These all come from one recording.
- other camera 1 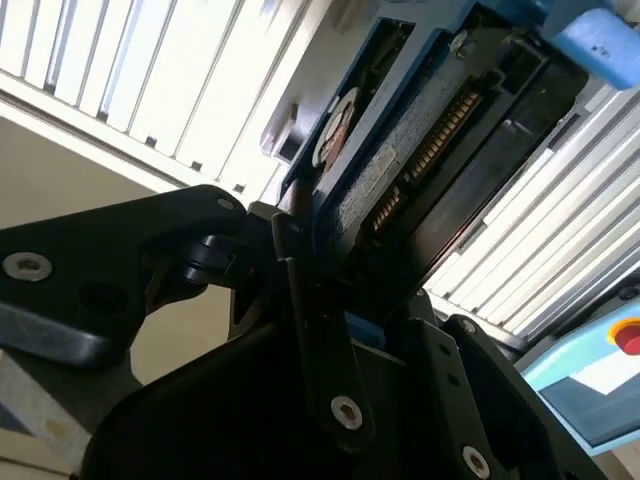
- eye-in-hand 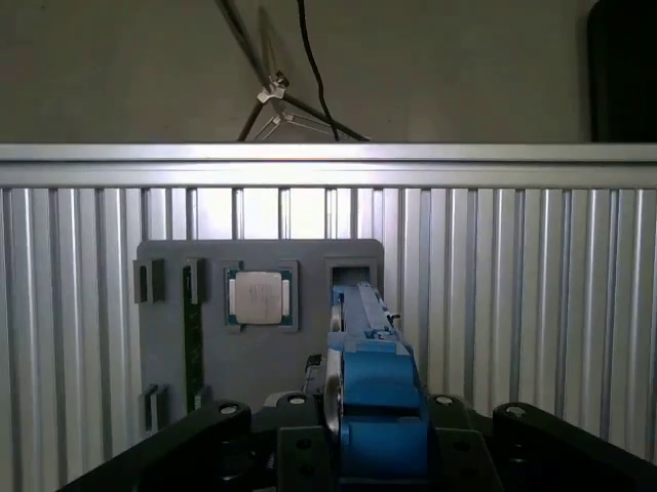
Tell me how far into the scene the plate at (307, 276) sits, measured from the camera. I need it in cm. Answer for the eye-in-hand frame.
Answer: 33.7 cm
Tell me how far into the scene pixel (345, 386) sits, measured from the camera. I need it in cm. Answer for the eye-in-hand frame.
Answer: 11.3 cm
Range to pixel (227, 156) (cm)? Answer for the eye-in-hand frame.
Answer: 34.3 cm
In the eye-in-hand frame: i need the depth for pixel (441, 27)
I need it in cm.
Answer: 114.6 cm
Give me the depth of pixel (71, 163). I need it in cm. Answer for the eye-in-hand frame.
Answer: 34.5 cm
